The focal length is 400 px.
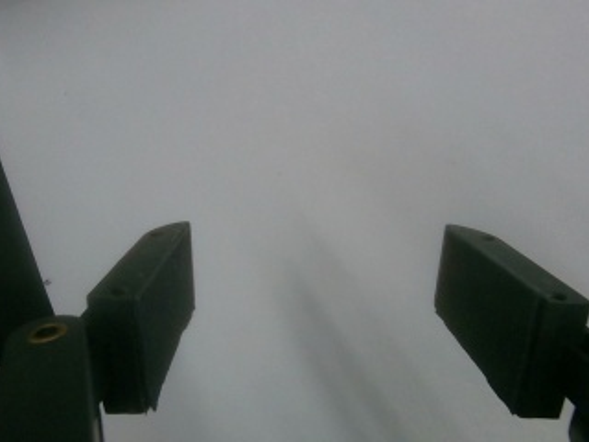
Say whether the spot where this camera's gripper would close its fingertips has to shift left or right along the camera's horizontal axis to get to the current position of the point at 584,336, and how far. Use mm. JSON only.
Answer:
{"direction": "right", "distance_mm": 46}

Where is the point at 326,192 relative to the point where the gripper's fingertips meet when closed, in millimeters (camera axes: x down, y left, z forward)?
(-21, -11, 85)

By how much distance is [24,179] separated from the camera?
0.206 m

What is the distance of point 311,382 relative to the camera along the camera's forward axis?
160mm

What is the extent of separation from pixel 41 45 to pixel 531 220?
302 mm

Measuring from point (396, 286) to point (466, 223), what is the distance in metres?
0.046

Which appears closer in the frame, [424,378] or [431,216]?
[424,378]

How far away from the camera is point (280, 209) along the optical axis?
0.638 feet

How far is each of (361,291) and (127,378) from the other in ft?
0.396

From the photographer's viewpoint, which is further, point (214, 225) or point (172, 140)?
point (172, 140)

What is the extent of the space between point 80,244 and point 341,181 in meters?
0.131

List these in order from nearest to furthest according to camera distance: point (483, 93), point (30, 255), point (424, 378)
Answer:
point (424, 378)
point (30, 255)
point (483, 93)

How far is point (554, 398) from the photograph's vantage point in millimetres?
74

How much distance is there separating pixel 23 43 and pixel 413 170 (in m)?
0.258

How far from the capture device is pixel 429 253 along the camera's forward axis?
182 mm

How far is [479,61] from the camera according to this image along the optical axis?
0.761 feet

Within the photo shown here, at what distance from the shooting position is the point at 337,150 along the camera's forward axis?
0.209m

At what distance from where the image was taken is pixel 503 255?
0.280 ft

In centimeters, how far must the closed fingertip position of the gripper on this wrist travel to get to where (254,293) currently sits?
7.2

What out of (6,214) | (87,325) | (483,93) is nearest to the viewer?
(87,325)

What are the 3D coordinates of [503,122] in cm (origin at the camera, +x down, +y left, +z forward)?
(-5.2, -10.9, 21.3)

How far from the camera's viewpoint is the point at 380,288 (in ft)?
0.576

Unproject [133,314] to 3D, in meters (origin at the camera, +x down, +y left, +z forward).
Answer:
(0.016, 0.028, 0.068)

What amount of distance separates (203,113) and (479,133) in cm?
14.8

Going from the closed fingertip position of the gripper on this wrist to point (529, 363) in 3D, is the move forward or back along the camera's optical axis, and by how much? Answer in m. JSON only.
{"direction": "back", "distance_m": 0.040}

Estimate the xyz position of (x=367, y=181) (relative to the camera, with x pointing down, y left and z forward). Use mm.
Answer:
(-20, -36, 200)

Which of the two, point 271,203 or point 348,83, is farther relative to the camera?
point 348,83
